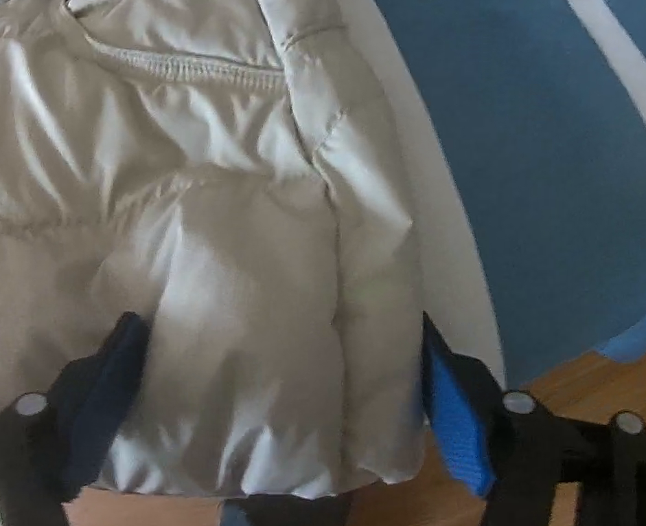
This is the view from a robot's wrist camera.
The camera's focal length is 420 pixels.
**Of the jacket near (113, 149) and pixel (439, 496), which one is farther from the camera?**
Pixel (439, 496)

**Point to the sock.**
Sock not found

